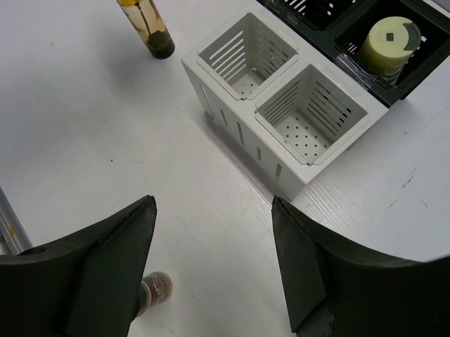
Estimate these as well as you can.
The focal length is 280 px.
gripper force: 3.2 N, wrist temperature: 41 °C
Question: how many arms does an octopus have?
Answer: an octopus has eight arms.

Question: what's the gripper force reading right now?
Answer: the gripper force is 3.2 N.

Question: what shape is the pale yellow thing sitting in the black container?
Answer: a short cylinder

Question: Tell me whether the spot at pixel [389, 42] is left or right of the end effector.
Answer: right

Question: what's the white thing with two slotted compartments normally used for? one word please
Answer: storage

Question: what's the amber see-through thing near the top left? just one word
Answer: bottle

